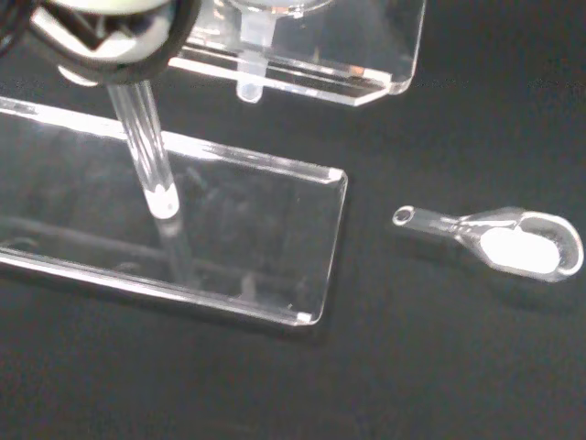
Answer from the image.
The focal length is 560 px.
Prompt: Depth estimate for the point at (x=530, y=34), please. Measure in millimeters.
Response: It's about 409 mm away.

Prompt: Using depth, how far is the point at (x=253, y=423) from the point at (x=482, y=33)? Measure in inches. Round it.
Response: Around 12 in.

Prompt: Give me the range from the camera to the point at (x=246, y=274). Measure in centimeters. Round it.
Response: It's 31 cm away.

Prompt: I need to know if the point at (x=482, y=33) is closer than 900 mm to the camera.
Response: Yes.

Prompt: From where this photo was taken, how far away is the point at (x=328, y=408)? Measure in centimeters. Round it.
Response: Approximately 29 cm.

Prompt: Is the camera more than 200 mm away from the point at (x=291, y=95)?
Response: Yes.

